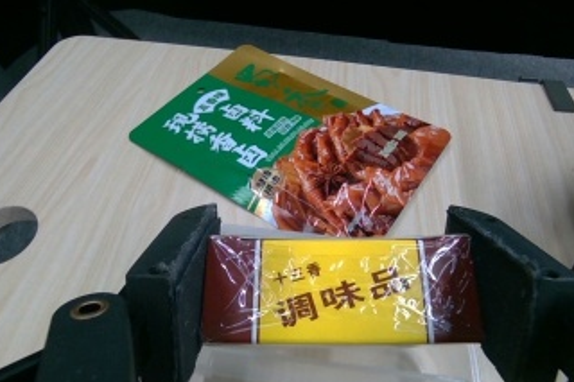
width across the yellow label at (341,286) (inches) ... 0.9
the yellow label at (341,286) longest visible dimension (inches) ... 1.4
